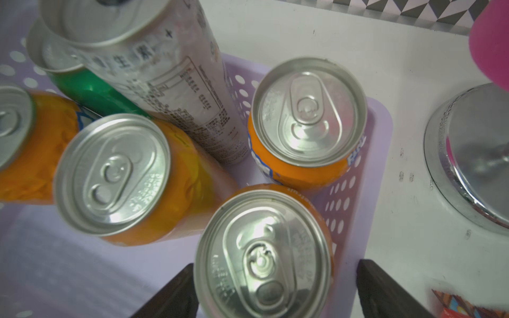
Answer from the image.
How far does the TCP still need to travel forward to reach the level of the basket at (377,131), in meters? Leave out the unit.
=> 0.060
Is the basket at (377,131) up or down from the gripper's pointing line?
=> up
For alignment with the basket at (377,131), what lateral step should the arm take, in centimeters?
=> right 7.1
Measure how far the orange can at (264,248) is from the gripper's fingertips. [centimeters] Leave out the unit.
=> 3.1
